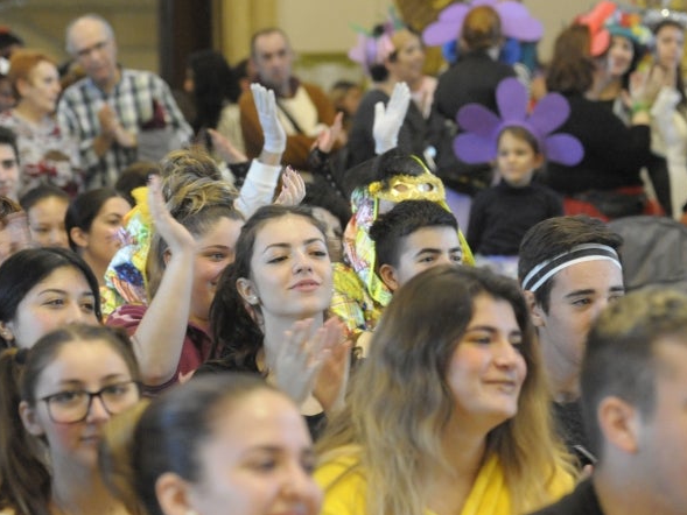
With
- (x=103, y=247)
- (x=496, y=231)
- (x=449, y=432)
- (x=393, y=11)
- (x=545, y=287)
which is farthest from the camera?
(x=393, y=11)

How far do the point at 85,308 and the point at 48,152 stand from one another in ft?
20.2

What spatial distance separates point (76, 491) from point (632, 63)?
9470mm

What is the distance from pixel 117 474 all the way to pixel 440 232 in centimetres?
295

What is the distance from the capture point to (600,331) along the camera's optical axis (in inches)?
161

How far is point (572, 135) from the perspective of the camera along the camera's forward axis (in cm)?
1264

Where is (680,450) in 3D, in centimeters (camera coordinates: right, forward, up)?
(42, 386, -24)

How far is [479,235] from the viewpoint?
11408 millimetres

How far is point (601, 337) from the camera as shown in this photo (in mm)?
4072

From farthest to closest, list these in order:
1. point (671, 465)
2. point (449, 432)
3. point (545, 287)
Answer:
point (545, 287), point (449, 432), point (671, 465)

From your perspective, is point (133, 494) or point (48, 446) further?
point (48, 446)

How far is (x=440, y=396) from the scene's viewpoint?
4.93 metres

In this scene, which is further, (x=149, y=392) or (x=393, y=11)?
(x=393, y=11)

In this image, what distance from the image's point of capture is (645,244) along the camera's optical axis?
10.5 metres

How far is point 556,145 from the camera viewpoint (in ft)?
38.4

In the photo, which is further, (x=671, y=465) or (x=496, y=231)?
(x=496, y=231)

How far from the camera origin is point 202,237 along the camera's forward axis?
7.54 m

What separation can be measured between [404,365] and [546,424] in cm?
37

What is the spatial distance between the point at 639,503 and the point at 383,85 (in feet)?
33.0

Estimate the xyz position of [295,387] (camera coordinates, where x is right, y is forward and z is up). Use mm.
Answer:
(-86, 5574, -234)

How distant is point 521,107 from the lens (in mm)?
11711

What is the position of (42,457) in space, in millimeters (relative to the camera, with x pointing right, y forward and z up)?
(-507, 5216, -337)

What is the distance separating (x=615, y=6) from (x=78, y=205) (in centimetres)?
644
